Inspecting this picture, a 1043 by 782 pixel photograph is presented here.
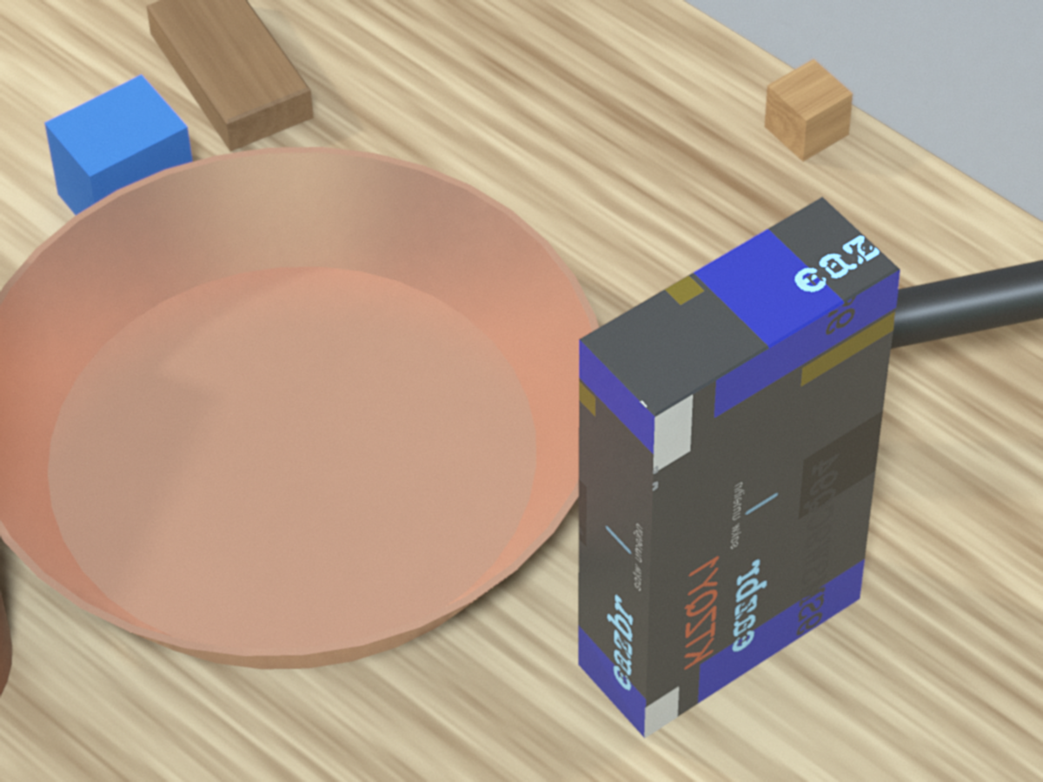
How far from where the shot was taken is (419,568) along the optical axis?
1.205 metres

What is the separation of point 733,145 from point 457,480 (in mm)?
206

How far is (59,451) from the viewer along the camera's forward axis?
4.070 feet

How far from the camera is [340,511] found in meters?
1.222

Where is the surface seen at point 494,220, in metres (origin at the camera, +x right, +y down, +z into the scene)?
(-0.011, -0.066, 1.262)

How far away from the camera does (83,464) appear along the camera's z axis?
1237 millimetres

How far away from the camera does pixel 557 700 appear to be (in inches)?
46.19

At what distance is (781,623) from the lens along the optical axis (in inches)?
46.06

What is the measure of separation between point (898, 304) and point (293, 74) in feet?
0.947

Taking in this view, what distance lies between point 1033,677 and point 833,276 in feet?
0.684

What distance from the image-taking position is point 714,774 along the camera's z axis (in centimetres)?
115.3

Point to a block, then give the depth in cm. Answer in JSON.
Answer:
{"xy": [114, 142], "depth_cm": 128.6}

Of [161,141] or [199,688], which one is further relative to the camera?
[161,141]

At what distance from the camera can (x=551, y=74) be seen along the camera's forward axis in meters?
1.365

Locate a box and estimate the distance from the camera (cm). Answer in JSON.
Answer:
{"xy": [730, 462], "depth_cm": 106.5}

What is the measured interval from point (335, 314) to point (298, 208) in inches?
1.77

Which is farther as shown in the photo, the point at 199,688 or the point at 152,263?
the point at 152,263

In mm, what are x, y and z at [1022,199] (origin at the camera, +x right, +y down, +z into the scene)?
(341, -130, 2216)

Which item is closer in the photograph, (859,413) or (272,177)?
(859,413)
